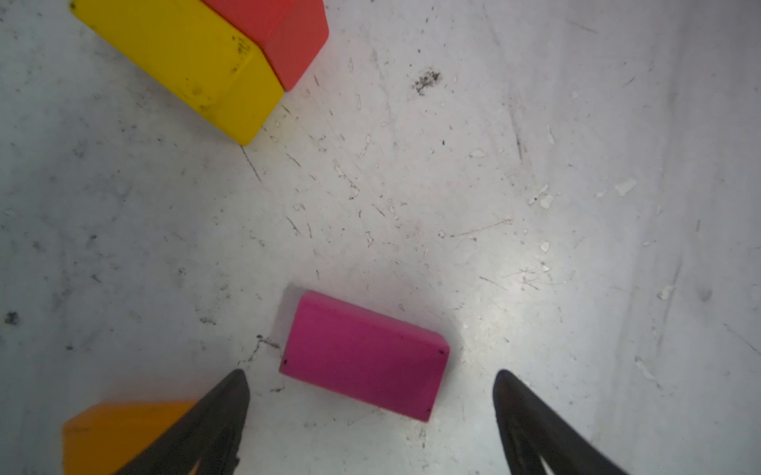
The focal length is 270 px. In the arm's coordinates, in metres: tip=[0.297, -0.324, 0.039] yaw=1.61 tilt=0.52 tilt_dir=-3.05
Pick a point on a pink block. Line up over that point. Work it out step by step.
Pink block: pixel (355, 352)
Spot straight below the gripper: (371, 377)
Offset right in the picture ≈ -0.007 m
Offset up in the picture ≈ 0.009 m
Picture right, in the arm's axes = (cos(yaw), sin(yaw)) = (cos(1.61), sin(1.61)) = (-0.039, 0.999)
Picture up, in the arm's axes = (-sin(yaw), cos(yaw)) = (-0.999, -0.039)
Move = offset right × picture right + offset up × picture up = -0.007 × (-0.039, 0.999) + 0.009 × (-0.999, -0.039) = (-0.009, -0.007) m
Target = tip + move = (0.297, -0.324) + (-0.009, -0.007) = (0.288, -0.331) m
Distance to move = √((-0.009)² + (-0.007)²) = 0.011 m
Lined up already (within 0.02 m)? 0.011 < 0.02, so yes
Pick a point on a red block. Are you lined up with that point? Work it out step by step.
Red block: pixel (286, 25)
Spot straight below the gripper: (371, 377)
Offset right in the picture ≈ -0.027 m
Offset up in the picture ≈ 0.117 m
Picture right, in the arm's axes = (cos(yaw), sin(yaw)) = (cos(1.61), sin(1.61)) = (-0.039, 0.999)
Picture up, in the arm's axes = (-sin(yaw), cos(yaw)) = (-0.999, -0.039)
Move = offset right × picture right + offset up × picture up = -0.027 × (-0.039, 0.999) + 0.117 × (-0.999, -0.039) = (-0.116, -0.032) m
Target = tip + move = (0.297, -0.324) + (-0.116, -0.032) = (0.181, -0.356) m
Distance to move = √((-0.116)² + (-0.032)²) = 0.120 m
Lined up (within 0.02 m)? 0.120 ≥ 0.02, so no
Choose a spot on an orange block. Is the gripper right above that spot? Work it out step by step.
Orange block: pixel (115, 429)
Spot straight below the gripper: (371, 377)
Offset right in the picture ≈ -0.097 m
Offset up in the picture ≈ -0.017 m
Picture right, in the arm's axes = (cos(yaw), sin(yaw)) = (cos(1.61), sin(1.61)) = (-0.039, 0.999)
Picture up, in the arm's axes = (-sin(yaw), cos(yaw)) = (-0.999, -0.039)
Move = offset right × picture right + offset up × picture up = -0.097 × (-0.039, 0.999) + (-0.017) × (-0.999, -0.039) = (0.021, -0.096) m
Target = tip + move = (0.297, -0.324) + (0.021, -0.096) = (0.318, -0.420) m
Distance to move = √(0.021² + (-0.096)²) = 0.098 m
Lined up (within 0.02 m)? 0.098 ≥ 0.02, so no
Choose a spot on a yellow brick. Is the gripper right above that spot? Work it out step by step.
Yellow brick: pixel (175, 38)
Spot straight below the gripper: (371, 377)
Offset right in the picture ≈ -0.063 m
Offset up in the picture ≈ 0.111 m
Picture right, in the arm's axes = (cos(yaw), sin(yaw)) = (cos(1.61), sin(1.61)) = (-0.039, 0.999)
Picture up, in the arm's axes = (-sin(yaw), cos(yaw)) = (-0.999, -0.039)
Move = offset right × picture right + offset up × picture up = -0.063 × (-0.039, 0.999) + 0.111 × (-0.999, -0.039) = (-0.108, -0.067) m
Target = tip + move = (0.297, -0.324) + (-0.108, -0.067) = (0.189, -0.391) m
Distance to move = √((-0.108)² + (-0.067)²) = 0.127 m
Lined up (within 0.02 m)? 0.127 ≥ 0.02, so no
